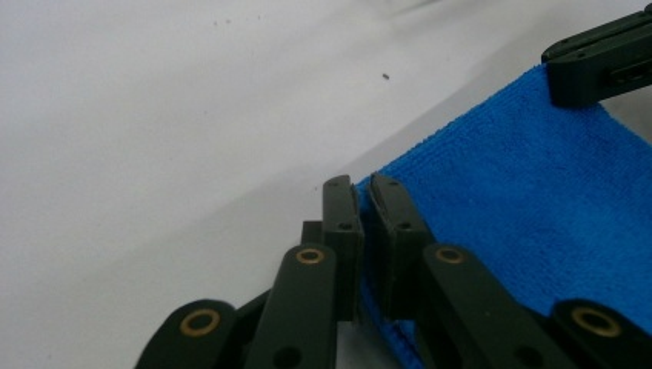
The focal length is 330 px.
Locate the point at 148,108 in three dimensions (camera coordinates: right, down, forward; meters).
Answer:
(-0.069, -0.029, 0.128)

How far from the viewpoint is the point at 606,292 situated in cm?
10.6

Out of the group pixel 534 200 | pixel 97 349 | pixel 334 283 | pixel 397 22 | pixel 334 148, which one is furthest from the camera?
pixel 397 22

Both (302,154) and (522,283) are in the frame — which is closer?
(522,283)

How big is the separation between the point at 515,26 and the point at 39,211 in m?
0.257

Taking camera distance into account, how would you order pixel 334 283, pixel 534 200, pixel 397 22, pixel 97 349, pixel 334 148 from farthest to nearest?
pixel 397 22 > pixel 334 148 > pixel 534 200 > pixel 97 349 > pixel 334 283

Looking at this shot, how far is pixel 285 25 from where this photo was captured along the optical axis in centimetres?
16.4

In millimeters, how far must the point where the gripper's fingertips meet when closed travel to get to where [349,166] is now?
27

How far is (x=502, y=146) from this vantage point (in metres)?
0.125

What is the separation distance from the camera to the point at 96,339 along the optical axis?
93mm

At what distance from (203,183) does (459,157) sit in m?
0.092

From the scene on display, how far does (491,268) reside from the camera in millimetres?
99

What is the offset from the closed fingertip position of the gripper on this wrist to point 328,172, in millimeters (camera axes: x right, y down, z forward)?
(-9, -12, 19)

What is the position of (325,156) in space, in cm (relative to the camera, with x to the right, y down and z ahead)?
(-0.1, -1.2, 13.6)

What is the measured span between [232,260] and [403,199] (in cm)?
6.1

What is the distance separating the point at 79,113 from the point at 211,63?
5.4cm

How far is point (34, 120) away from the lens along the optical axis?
0.117m

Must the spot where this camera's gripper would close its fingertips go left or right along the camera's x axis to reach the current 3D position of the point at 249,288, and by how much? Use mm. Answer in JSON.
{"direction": "left", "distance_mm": 34}

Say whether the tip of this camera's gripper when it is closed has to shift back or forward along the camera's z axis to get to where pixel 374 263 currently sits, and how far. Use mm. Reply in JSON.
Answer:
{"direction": "back", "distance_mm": 28}

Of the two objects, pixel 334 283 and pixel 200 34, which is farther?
pixel 200 34

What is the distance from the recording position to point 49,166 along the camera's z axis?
11.1cm

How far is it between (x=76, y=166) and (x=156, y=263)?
45 millimetres

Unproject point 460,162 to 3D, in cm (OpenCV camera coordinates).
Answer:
(4.7, -0.8, 11.7)

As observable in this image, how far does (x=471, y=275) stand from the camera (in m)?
0.062

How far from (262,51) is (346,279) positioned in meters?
0.118

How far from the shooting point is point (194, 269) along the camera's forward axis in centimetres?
10.7

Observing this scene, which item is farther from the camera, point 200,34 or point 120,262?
point 200,34
